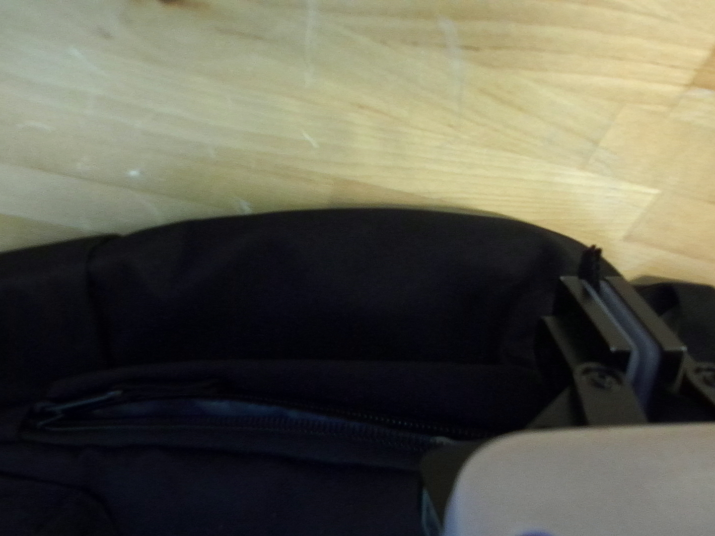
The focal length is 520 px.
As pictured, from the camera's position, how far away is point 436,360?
20.0cm

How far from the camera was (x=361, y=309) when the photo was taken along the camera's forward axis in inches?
7.76

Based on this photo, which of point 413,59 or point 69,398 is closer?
point 413,59

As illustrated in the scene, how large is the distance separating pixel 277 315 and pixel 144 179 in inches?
2.86

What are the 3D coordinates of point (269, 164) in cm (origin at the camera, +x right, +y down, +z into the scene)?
(-3.2, -3.8, 19.5)

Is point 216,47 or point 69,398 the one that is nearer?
point 216,47

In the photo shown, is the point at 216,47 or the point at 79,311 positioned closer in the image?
the point at 216,47

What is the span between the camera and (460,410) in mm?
184

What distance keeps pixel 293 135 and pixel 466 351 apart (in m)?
0.103

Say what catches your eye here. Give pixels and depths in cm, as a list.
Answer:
- zip (305, 417): 19.4 cm

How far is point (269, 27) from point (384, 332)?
111 millimetres

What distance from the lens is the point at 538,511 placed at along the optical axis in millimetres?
67

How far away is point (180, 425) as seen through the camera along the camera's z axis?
0.204 metres

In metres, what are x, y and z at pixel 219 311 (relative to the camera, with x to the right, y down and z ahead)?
(-0.053, 0.017, 0.202)

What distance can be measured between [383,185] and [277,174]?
4.0 centimetres

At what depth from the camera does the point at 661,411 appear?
0.372 feet

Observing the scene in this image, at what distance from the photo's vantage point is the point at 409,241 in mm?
195

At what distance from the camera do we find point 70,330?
0.684ft
